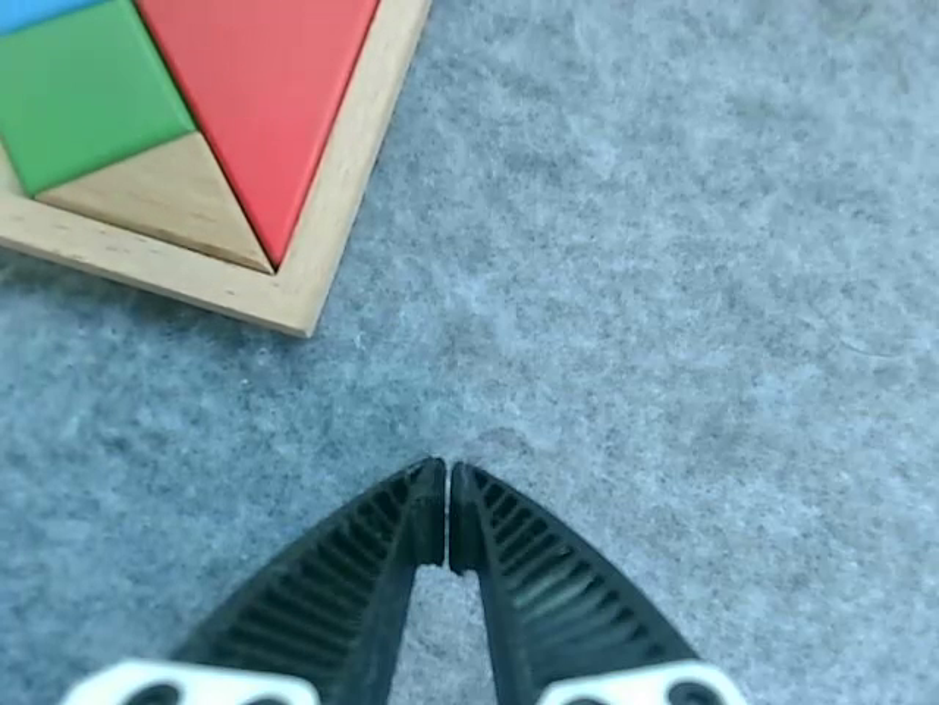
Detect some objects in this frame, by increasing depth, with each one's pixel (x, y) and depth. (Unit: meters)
- natural wood triangle block: [9, 182]; 0.131 m
- natural wood triangle block: [176, 191]; 0.134 m
- green block: [88, 90]; 0.135 m
- wooden puzzle tray: [219, 156]; 0.137 m
- red triangle block: [264, 81]; 0.141 m

